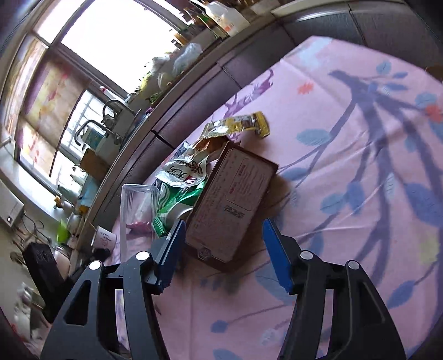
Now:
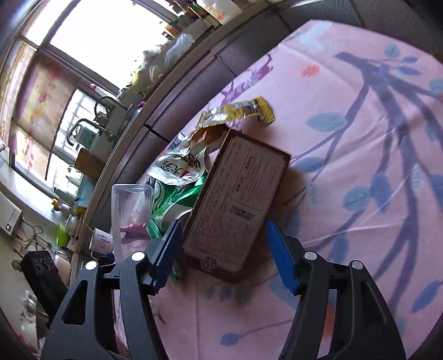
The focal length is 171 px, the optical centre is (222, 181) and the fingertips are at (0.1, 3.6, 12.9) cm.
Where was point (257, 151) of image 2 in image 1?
[249, 161]
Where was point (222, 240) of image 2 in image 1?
[216, 234]
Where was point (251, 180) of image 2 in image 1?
[243, 185]
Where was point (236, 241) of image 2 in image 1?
[228, 235]
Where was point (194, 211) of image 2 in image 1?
[194, 209]
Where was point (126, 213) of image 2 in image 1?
[131, 211]
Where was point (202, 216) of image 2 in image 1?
[200, 213]
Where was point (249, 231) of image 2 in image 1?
[240, 227]
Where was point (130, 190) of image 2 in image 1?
[138, 190]
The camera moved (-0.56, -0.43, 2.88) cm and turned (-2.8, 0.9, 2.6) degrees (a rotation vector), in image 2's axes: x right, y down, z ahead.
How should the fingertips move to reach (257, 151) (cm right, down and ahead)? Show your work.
Same point in image 1: (249, 161)
Lens distortion: small
Corrected for the turn = (249, 161) rotated by (2.8, -0.9, -2.6) degrees = (245, 151)
Disparity in x = 245 - 257 = -12 px
Pixels from centre = 245 - 222 = 23 px
Depth = (focal length * move right - pixels from centre * move ahead) / disparity = (171 * (-0.56) - 23 * 2.88) / (-12) = (-95.76 - 66.24) / (-12) = -162 / (-12) = 13.5 cm
Right of the camera = (x - centre x) * depth / focal length = (257 - 222) * 13.5 / 171 = 2.8 cm
Down from the camera = (y - centre y) * depth / focal length = (151 - 181) * 13.5 / 171 = -2.4 cm
Offset = (right, down, depth) - fingertips = (2.8, -2.4, 13.5) - (0.1, 3.6, 12.9) = (2.7, -6.0, 0.6) cm
If I closed now, would that point be between the fingertips? no
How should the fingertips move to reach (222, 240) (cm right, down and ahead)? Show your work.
Same point in image 1: (216, 234)
Lens distortion: small
Corrected for the turn = (216, 234) rotated by (2.8, -0.9, -2.6) degrees = (216, 225)
Disparity in y = 225 - 240 = -15 px
Pixels from centre = 225 - 181 = 44 px
Depth = (focal length * move down - pixels from centre * move ahead) / disparity = (171 * (-0.43) - 44 * 2.88) / (-15) = (-73.53 - 126.72) / (-15) = -200.25 / (-15) = 13.3 cm
Right of the camera ≈ -0.1 cm
Down from the camera ≈ 4.8 cm
Offset = (right, down, depth) - fingertips = (-0.1, 4.8, 13.3) - (0.1, 3.6, 12.9) = (-0.2, 1.2, 0.4) cm
If I closed now, would that point be between the fingertips? maybe
